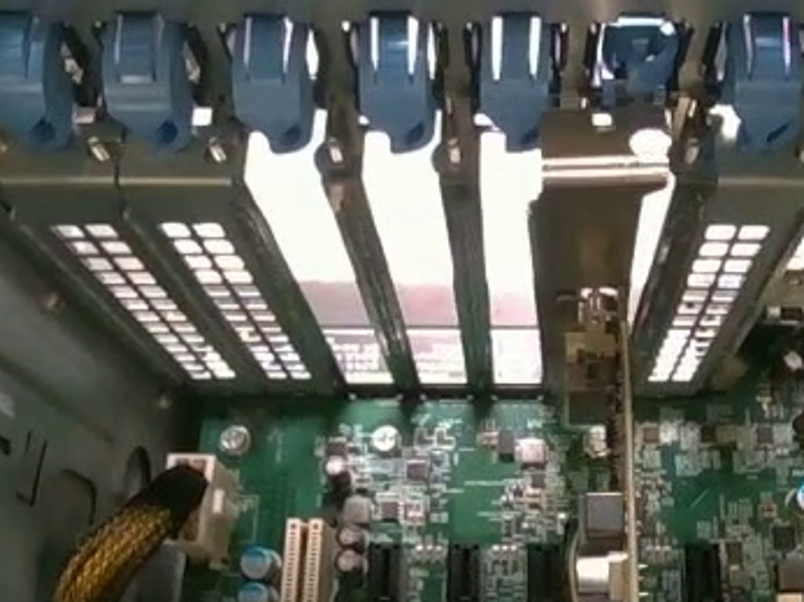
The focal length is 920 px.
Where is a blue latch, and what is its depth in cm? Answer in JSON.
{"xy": [24, 87], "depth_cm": 14.5}
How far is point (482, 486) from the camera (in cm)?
24.9
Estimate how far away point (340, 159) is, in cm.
15.7
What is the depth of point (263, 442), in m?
0.25
